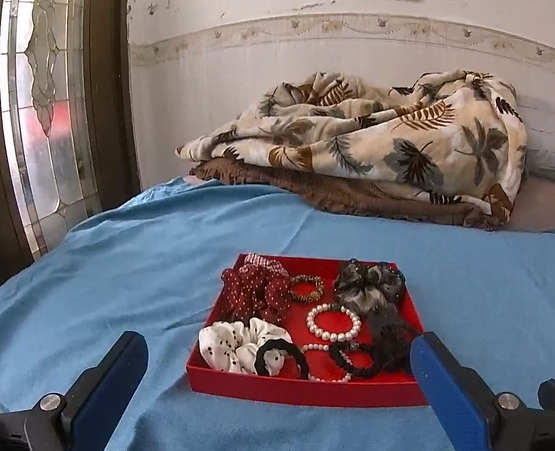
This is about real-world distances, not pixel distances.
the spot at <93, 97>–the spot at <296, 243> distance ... 95.5 cm
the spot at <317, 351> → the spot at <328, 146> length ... 52.1 cm
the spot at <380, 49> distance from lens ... 87.3 cm
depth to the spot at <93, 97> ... 94.2 cm
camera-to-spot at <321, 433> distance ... 22.0 cm
